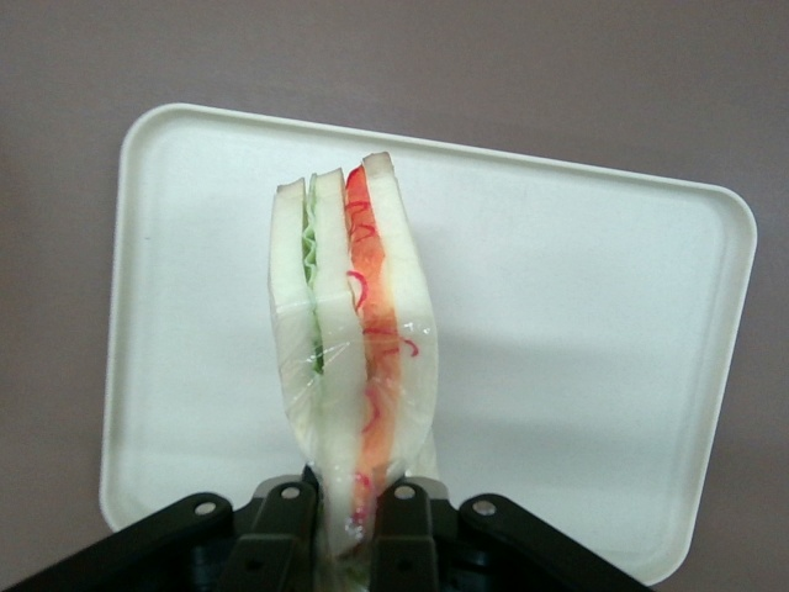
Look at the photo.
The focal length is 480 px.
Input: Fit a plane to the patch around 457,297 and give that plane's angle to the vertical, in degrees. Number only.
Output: 90
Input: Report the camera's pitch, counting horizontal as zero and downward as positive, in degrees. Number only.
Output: 83
